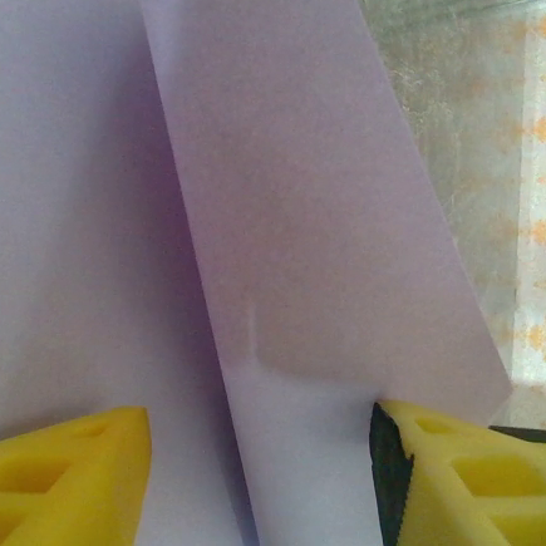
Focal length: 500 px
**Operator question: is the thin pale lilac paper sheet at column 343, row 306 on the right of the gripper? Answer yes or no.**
Yes

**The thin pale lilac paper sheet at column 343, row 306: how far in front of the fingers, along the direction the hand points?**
2 centimeters

